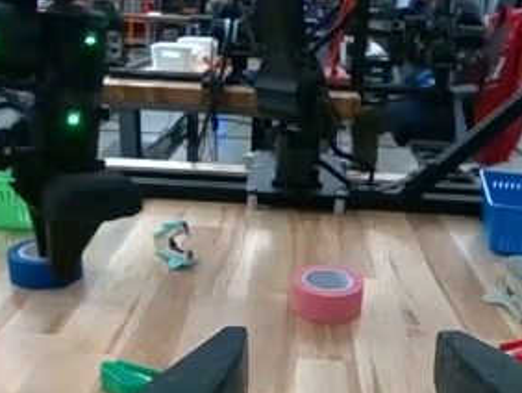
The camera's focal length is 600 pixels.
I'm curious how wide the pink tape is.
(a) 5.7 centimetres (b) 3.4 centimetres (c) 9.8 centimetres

(a) 5.7 centimetres

